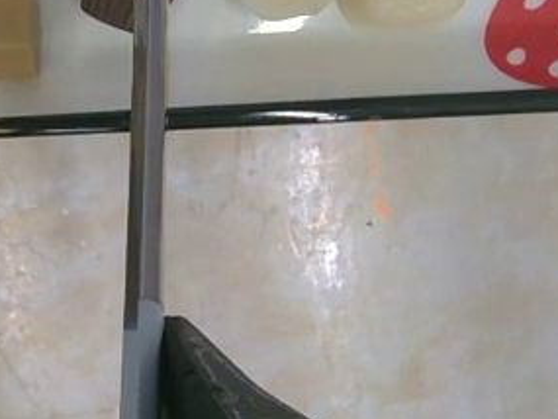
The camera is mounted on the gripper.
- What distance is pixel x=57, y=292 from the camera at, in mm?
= 264
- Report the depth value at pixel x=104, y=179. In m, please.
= 0.256
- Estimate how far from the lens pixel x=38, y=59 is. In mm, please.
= 225
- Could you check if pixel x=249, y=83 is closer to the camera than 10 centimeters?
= no
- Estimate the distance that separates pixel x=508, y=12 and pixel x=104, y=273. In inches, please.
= 5.5
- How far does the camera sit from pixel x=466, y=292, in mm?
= 291
